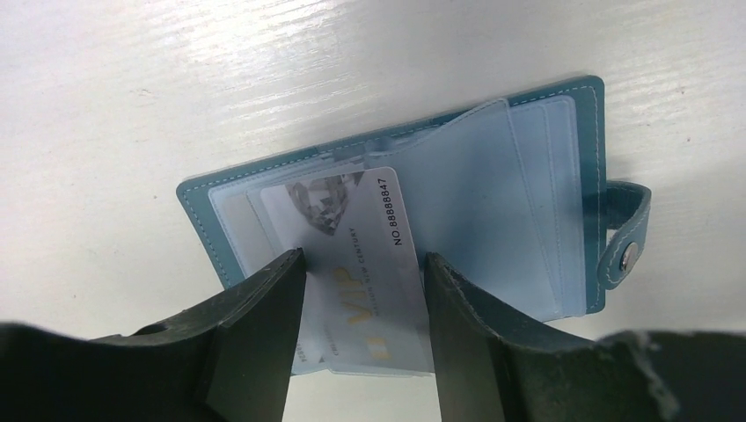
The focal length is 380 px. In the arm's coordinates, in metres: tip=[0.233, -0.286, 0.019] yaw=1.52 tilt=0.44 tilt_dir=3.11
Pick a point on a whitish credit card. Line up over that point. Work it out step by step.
Whitish credit card: at (338, 215)
Going straight down, the gripper lands at: (366, 255)
Offset right in the picture ≈ -0.010 m
Offset up in the picture ≈ 0.018 m
Picture right, in the arm's axes = (cos(yaw), sin(yaw)) = (cos(1.52), sin(1.52)) = (0.051, 0.999)
Picture up, in the arm's axes = (-sin(yaw), cos(yaw)) = (-0.999, 0.051)
Move = offset right × picture right + offset up × picture up = -0.010 × (0.051, 0.999) + 0.018 × (-0.999, 0.051) = (-0.018, -0.009) m
New position = tip + move = (0.233, -0.286) + (-0.018, -0.009) = (0.215, -0.295) m
Length of the move = √((-0.018)² + (-0.009)²) = 0.02012 m
Already lined up (within 0.02 m)? 0.02012 ≥ 0.02, so no
